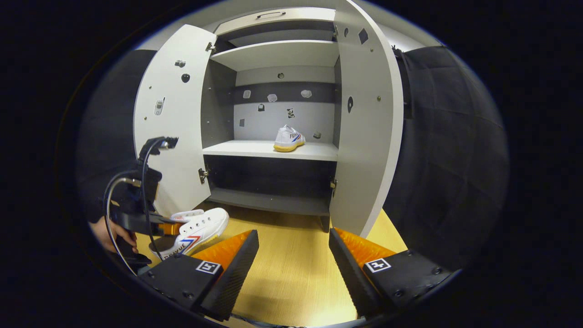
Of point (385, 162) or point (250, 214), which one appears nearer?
point (385, 162)

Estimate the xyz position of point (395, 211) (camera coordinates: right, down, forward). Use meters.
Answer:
(0.749, 0.354, 0.816)

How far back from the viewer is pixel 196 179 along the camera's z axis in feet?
1.403

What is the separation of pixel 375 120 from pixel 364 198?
0.415ft

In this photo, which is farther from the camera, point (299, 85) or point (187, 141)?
point (299, 85)

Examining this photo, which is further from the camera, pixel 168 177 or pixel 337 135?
pixel 337 135

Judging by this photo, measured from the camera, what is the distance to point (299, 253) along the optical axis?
393 millimetres

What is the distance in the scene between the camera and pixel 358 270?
6.3 centimetres

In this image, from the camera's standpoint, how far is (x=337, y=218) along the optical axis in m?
0.330

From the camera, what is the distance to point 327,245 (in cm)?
42.4

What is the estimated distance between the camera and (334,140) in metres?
0.588

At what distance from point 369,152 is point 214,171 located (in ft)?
1.869

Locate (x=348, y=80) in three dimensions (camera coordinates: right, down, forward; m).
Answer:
(0.130, -0.229, 0.260)

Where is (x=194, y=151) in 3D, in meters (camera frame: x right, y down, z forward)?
(-0.334, -0.065, 0.412)

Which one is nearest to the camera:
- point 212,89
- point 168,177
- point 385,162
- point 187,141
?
point 385,162

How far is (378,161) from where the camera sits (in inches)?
6.24

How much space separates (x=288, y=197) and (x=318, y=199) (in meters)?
0.111

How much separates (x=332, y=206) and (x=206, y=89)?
647mm

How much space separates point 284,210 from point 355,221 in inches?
11.36

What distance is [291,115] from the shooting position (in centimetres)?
63.1

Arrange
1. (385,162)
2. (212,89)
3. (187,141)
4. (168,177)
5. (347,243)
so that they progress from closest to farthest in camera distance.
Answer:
(347,243) < (385,162) < (168,177) < (187,141) < (212,89)

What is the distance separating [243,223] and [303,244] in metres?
0.255

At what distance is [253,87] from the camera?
1.962ft
